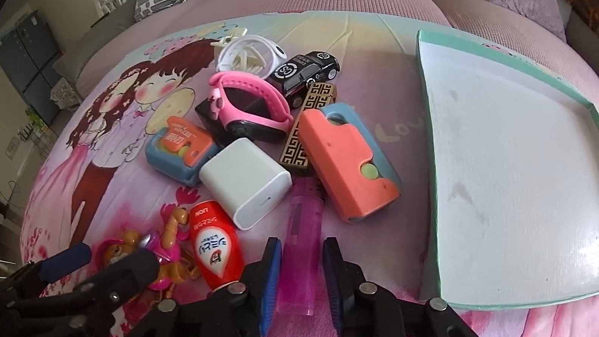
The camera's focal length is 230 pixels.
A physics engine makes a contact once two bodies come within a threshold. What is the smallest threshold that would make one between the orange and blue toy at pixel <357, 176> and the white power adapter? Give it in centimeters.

1.4

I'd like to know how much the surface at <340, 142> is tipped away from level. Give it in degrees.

14

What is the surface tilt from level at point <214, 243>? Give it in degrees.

13

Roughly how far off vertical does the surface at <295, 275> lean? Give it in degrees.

87

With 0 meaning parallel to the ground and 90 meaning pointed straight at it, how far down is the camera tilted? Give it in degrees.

56

